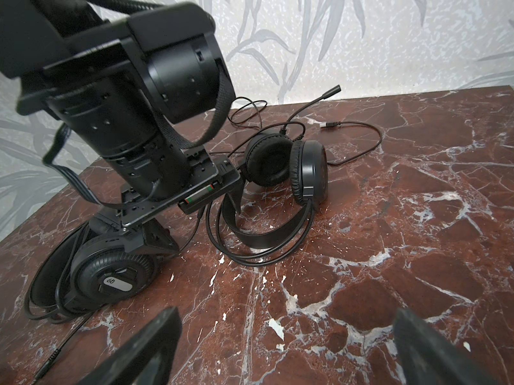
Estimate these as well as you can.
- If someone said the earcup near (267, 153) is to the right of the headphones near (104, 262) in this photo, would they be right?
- Yes.
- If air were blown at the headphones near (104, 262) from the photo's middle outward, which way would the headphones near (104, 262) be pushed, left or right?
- Left.
